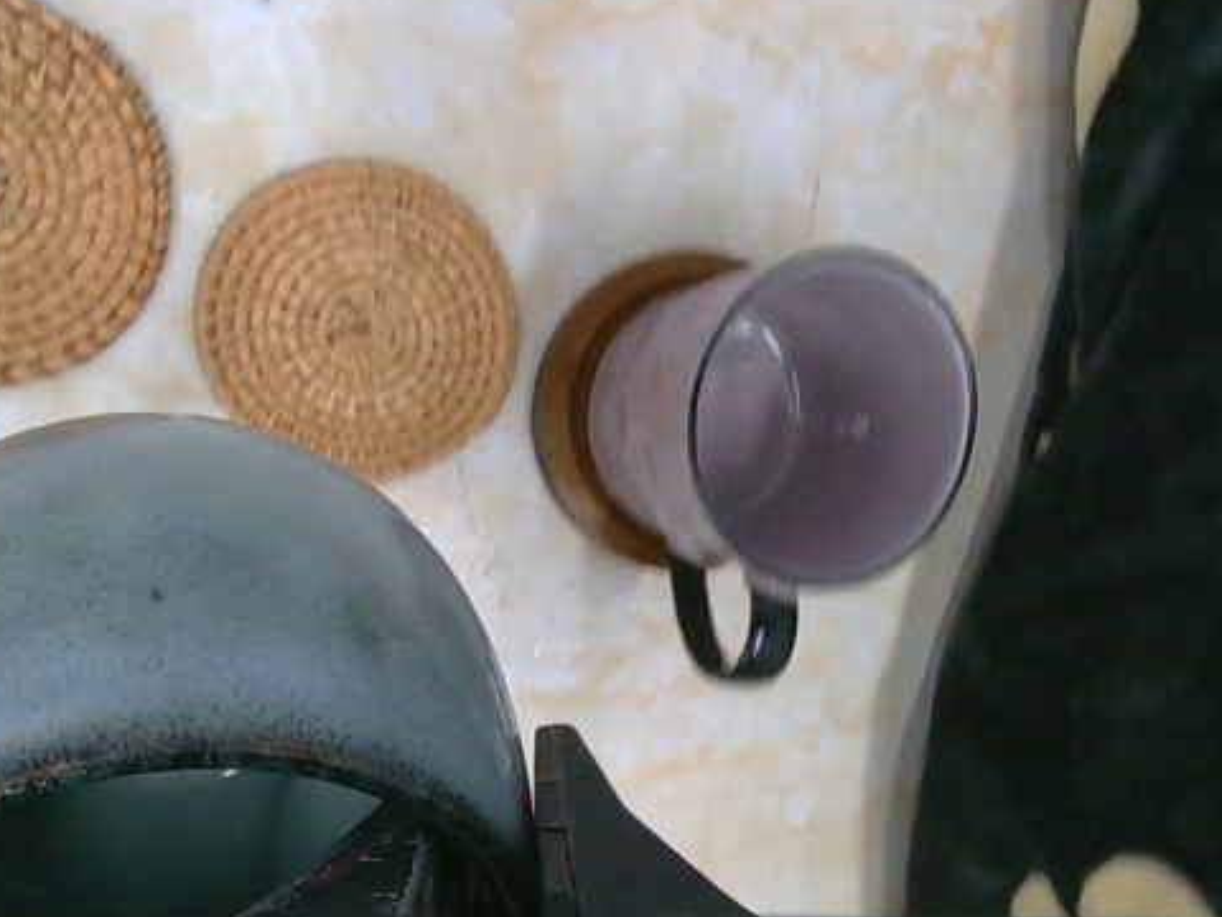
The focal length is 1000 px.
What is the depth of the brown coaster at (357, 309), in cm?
30.1
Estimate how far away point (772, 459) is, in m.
0.347
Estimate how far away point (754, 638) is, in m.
0.282
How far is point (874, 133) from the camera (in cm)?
35.3
